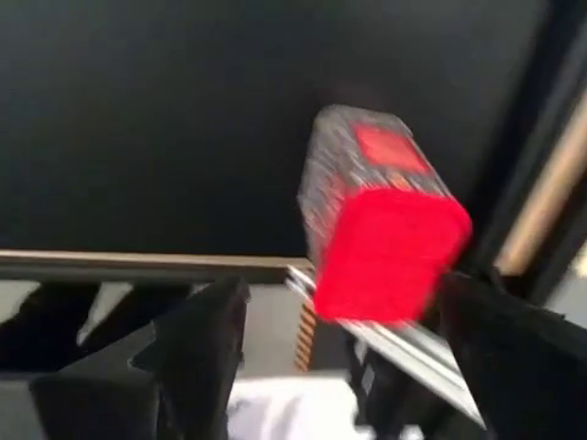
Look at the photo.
[request] Of the point at x=555, y=337 and the red box at x=383, y=232, which sits deeper in the scene?
[reply] the red box at x=383, y=232
[request] what depth is the point at x=398, y=155 at
[reply] approx. 6.0 inches
[request] distance from camera to the point at x=197, y=153?
[reply] approx. 7.9 inches
[request] Need to know if the point at x=258, y=183 is further from the camera than the point at x=273, y=263.
[reply] nope
[request] What depth does the camera see the point at x=42, y=83 at?
[reply] approx. 7.0 inches
[request] Depth reading at the point at x=521, y=186?
[reply] approx. 8.1 inches
